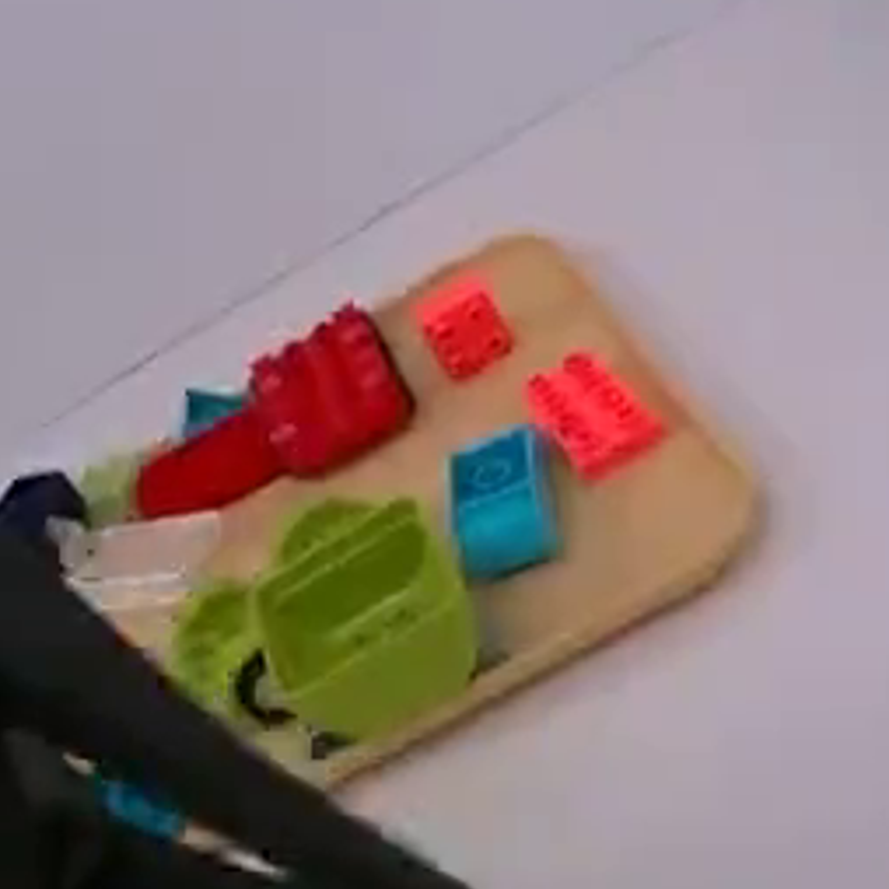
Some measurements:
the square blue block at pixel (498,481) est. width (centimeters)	3.3
